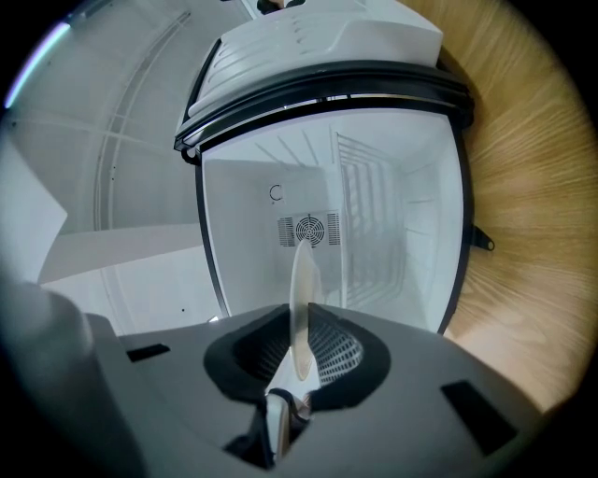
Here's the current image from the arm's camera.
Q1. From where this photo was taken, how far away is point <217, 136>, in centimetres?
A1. About 19.2 centimetres.

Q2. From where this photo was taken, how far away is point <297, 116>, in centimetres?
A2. About 15.8 centimetres.

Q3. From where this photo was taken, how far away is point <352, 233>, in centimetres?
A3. About 36.7 centimetres.

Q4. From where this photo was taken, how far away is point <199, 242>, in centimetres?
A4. About 110.4 centimetres.

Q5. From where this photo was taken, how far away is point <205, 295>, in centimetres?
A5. About 240.2 centimetres.

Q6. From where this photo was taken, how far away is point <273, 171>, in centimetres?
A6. About 33.9 centimetres.

